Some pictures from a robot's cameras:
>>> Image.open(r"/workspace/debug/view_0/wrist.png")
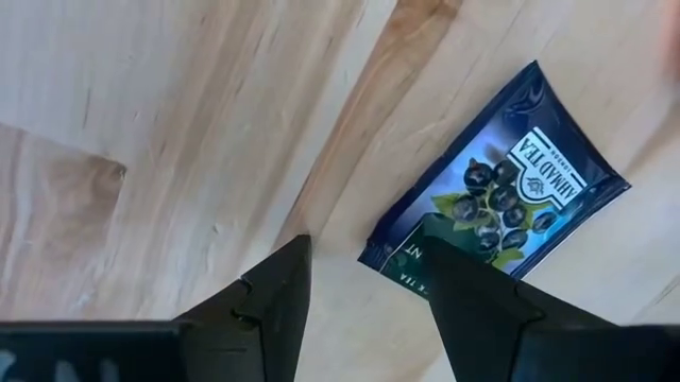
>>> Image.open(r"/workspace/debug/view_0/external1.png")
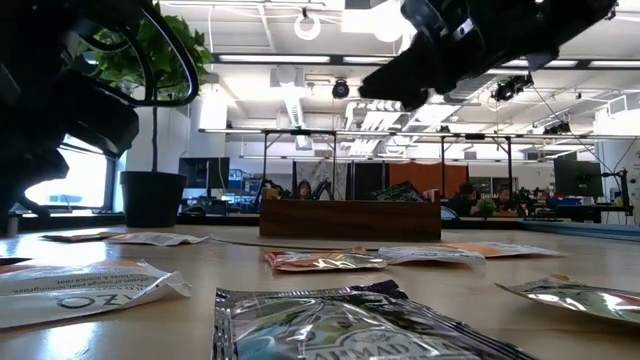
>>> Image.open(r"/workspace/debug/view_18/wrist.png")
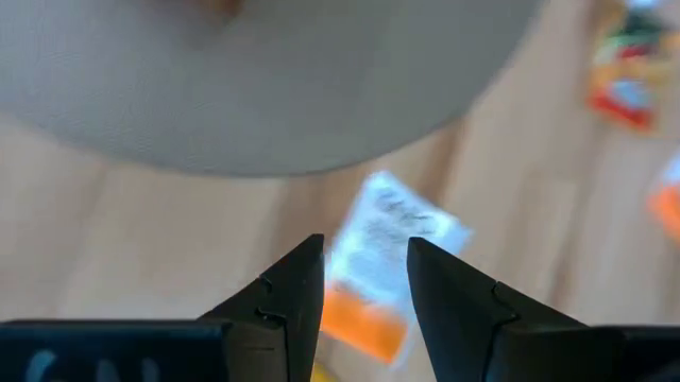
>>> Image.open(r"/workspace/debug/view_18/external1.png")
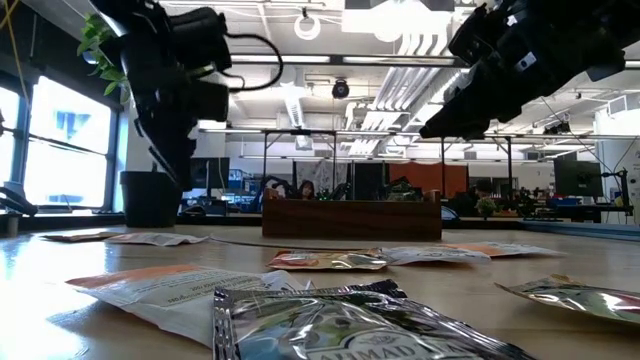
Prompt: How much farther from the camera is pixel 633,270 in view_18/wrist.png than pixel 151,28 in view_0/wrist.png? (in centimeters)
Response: 15.3 cm.

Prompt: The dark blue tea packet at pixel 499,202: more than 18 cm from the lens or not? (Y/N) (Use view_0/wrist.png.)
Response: N.

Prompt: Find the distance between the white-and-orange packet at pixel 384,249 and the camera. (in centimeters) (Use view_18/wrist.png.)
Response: Approximately 17.0 cm.

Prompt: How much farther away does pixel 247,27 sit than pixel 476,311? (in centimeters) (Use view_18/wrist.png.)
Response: Approximately 8.7 cm.

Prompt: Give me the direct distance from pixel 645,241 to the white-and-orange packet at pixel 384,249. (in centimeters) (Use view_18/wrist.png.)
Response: Approximately 19.0 cm.

